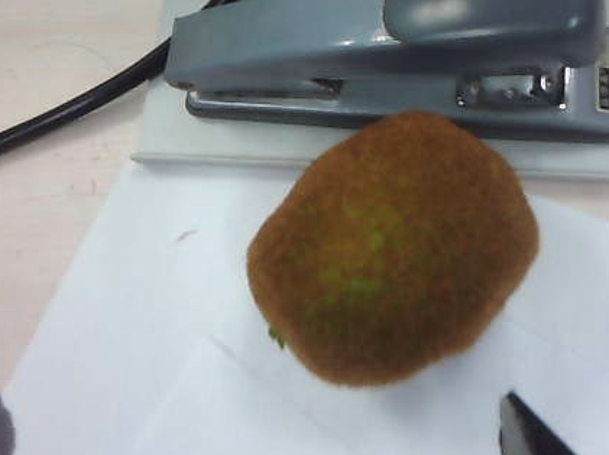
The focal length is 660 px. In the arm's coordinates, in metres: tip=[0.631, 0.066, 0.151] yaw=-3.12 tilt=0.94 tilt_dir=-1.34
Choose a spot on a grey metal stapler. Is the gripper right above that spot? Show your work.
Grey metal stapler: at (493, 39)
Going straight down, the gripper lands at: (376, 401)
Error right in the picture ≈ 0.039 m
Error up in the picture ≈ 0.075 m
Picture right, in the arm's axes = (cos(yaw), sin(yaw)) = (cos(-3.12), sin(-3.12)) = (-1.000, -0.022)
Picture up, in the arm's axes = (-sin(yaw), cos(yaw)) = (0.022, -1.000)
Move = error right · picture right + error up · picture up = 0.039 · (-1.000, -0.022) + 0.075 · (0.022, -1.000) = (-0.037, -0.076) m
Target = tip + move = (0.631, 0.066) + (-0.037, -0.076) = (0.594, -0.010) m
Length of the move = √((-0.037)² + (-0.076)²) = 0.085 m
Lined up (within 0.02 m)? 0.085 ≥ 0.02, so no
